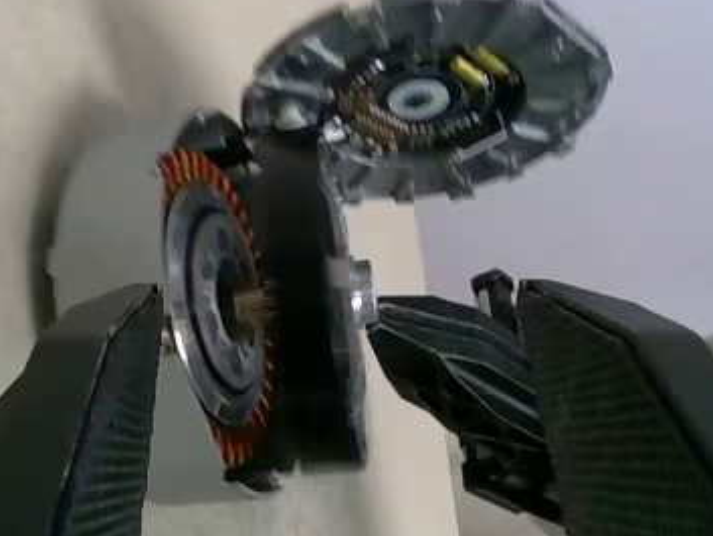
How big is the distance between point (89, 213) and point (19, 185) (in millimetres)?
17

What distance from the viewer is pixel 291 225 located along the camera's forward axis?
0.152 metres

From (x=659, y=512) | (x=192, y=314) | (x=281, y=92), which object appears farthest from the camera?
(x=281, y=92)

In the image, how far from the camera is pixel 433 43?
173 millimetres

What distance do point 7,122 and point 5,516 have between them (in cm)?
10.2

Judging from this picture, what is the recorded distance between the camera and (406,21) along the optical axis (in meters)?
0.165

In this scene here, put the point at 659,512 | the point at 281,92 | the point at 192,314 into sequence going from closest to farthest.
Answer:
the point at 659,512 → the point at 192,314 → the point at 281,92

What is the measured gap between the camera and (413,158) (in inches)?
8.35

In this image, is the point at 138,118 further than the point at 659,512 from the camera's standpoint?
Yes

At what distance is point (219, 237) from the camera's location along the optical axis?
13.9 cm

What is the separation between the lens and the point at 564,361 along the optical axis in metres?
0.097

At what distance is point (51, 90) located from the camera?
162mm

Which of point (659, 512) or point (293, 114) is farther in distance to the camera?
point (293, 114)

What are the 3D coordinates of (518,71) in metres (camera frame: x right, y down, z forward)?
(0.036, -0.044, 0.185)

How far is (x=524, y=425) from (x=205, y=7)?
0.166 m

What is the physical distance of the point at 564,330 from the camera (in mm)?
96

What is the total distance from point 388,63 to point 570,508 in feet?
0.364

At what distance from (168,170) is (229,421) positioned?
0.043 meters

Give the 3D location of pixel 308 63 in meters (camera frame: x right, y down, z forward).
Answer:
(-0.010, -0.044, 0.172)

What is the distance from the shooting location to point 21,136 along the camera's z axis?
0.484 ft

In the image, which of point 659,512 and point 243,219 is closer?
point 659,512

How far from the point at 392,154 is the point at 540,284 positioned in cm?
10.7

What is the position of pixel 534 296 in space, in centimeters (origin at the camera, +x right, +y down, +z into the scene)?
(2.3, 0.3, 10.8)
